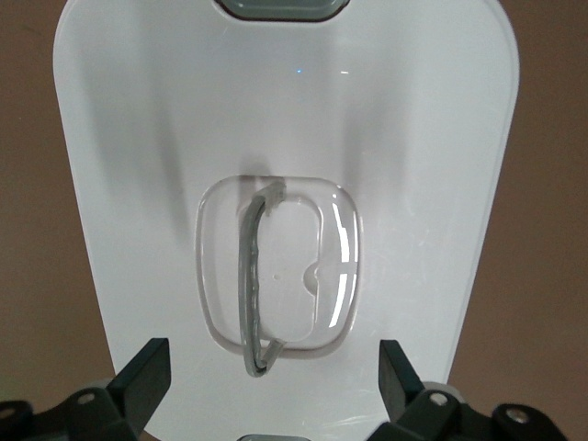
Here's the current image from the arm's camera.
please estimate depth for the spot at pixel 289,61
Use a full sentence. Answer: The range from the camera to the spot at pixel 289,61 is 16.7cm.
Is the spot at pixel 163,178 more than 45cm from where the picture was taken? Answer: nope
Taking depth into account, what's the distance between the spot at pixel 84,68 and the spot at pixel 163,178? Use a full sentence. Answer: The actual distance between the spot at pixel 84,68 and the spot at pixel 163,178 is close to 6.3cm.
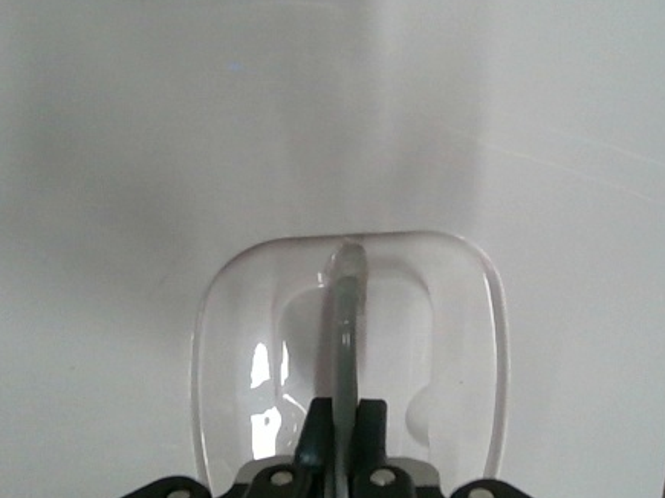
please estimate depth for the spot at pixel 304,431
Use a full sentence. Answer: The range from the camera to the spot at pixel 304,431 is 14.3cm.
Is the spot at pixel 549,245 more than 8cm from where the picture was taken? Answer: yep
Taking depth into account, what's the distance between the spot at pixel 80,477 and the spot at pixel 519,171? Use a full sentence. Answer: The actual distance between the spot at pixel 80,477 and the spot at pixel 519,171 is close to 16.0cm.
